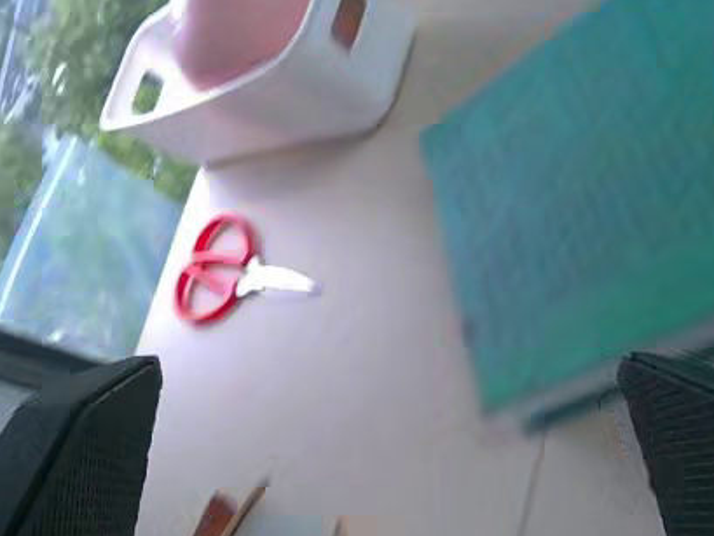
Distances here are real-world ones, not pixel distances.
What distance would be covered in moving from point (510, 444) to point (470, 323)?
5.9cm

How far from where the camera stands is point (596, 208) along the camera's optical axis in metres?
0.30

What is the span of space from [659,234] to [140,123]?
48.9cm

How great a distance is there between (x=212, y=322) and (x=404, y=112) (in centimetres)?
22.4

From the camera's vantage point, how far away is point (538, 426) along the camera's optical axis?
1.000 feet

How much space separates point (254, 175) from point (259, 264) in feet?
0.35

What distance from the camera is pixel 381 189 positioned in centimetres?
47.1

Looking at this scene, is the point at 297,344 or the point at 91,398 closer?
the point at 91,398

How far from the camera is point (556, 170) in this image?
0.33 meters

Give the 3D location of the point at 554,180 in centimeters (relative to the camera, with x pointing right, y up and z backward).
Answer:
(9.1, 4.0, -32.7)

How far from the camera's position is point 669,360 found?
9.6cm

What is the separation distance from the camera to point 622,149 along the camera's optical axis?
30.4 centimetres

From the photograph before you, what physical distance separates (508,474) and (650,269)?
0.11m

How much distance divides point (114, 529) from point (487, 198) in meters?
0.30

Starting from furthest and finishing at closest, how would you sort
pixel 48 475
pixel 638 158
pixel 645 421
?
pixel 638 158
pixel 645 421
pixel 48 475

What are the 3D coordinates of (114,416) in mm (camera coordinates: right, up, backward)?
(-29, -18, -80)

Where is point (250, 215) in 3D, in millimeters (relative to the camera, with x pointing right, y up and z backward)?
(-90, 44, -584)

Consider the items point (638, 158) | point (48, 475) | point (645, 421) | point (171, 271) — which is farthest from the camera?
point (171, 271)

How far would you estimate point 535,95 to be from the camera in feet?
1.18

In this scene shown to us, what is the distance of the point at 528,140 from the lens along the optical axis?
351 mm

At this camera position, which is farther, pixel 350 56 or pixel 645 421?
pixel 350 56

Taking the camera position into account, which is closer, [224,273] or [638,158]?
[638,158]

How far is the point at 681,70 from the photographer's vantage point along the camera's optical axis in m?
0.30
